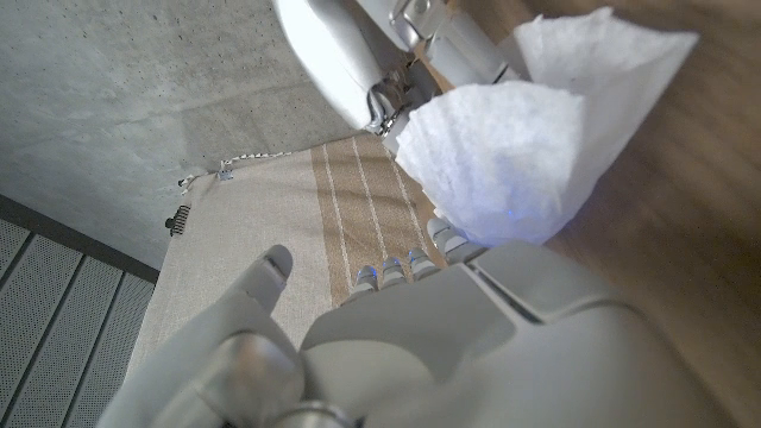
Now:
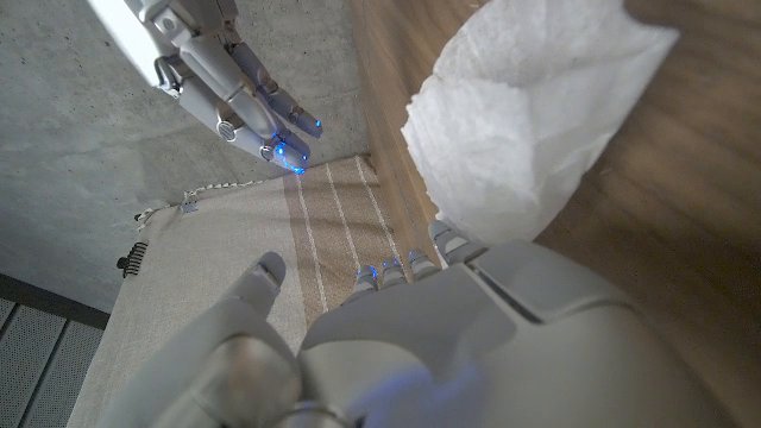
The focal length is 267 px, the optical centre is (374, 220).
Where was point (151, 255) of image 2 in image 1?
[193, 217]
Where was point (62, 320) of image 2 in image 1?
[120, 271]
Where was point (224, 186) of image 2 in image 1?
[256, 156]
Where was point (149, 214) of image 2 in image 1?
[190, 180]
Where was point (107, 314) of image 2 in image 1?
[156, 268]
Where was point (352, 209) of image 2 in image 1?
[376, 183]
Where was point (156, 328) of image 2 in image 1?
[199, 281]
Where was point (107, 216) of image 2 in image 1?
[155, 181]
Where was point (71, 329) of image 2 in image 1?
[127, 280]
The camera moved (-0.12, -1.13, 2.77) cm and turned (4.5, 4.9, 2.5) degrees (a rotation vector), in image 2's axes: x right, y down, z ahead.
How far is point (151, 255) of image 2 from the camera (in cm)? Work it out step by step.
In image 1: (193, 217)
Lens distortion: small
With the camera's turn undone = (193, 217) rotated by (-4.5, -4.9, -2.5) degrees = (157, 247)
Disparity in y = 247 − 255 = -8 px, too small to triangulate
Depth ≈ 85.9 cm
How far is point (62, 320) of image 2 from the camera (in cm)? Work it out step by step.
In image 1: (120, 271)
Lens distortion: small, but non-square pixels can throw off triangulation
Depth ≈ 127.7 cm
